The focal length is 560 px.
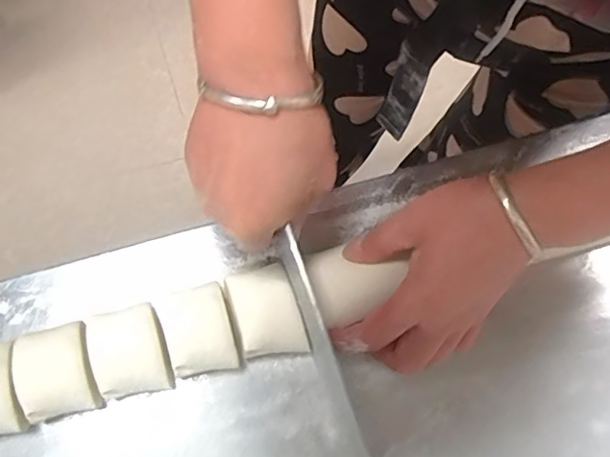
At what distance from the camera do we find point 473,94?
0.66 meters

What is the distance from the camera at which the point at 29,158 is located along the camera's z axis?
1.17 meters

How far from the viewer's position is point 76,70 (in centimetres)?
123.5

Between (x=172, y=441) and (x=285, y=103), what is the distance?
0.22 meters

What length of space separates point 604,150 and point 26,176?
1.13 meters

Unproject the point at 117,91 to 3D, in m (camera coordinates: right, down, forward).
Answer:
(-0.413, -0.302, 1.220)

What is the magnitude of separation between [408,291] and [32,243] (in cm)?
100.1

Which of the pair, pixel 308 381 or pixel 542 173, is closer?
pixel 542 173

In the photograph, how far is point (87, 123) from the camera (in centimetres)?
120.1

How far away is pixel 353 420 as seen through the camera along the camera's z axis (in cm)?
36.6

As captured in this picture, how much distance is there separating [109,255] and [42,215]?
33.65 inches

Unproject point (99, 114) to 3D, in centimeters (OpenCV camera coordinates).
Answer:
(-44.9, -24.8, 120.5)

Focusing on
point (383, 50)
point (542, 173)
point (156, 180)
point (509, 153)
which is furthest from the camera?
point (156, 180)

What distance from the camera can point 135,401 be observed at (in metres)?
0.35

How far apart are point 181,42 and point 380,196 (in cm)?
98.0

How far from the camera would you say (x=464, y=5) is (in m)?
0.36

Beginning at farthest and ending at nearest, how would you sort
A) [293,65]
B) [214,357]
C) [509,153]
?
[509,153], [214,357], [293,65]

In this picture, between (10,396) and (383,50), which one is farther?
(383,50)

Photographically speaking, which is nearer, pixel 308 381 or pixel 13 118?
pixel 308 381

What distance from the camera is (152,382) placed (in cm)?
33.5

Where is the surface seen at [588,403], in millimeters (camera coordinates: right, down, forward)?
(186, 116, 384)

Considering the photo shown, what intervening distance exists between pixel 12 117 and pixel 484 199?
3.827 feet

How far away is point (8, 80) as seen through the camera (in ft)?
3.94
